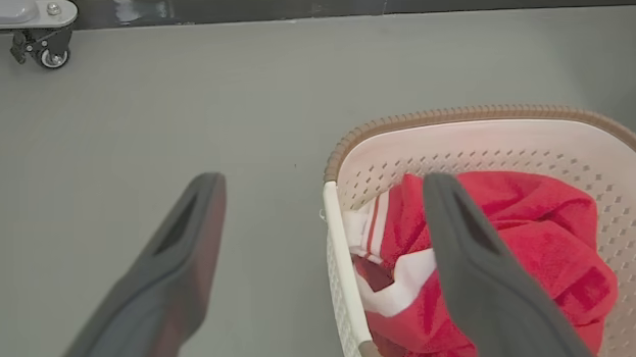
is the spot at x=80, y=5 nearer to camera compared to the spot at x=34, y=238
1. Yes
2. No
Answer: 2
